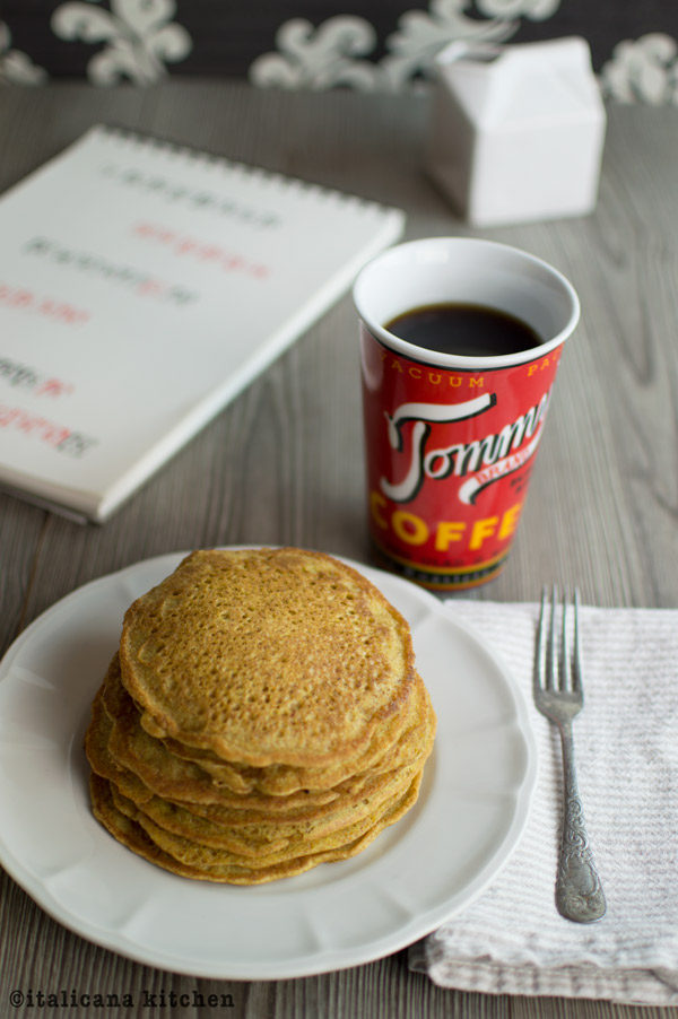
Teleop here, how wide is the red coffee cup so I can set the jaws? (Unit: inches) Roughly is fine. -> 3
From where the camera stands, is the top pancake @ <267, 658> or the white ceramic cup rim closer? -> top pancake
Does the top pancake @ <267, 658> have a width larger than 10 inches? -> no
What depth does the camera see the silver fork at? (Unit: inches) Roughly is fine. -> 22
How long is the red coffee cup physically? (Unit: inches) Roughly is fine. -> 6
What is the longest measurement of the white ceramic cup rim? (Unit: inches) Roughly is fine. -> 4
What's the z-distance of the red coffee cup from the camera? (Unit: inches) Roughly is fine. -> 22
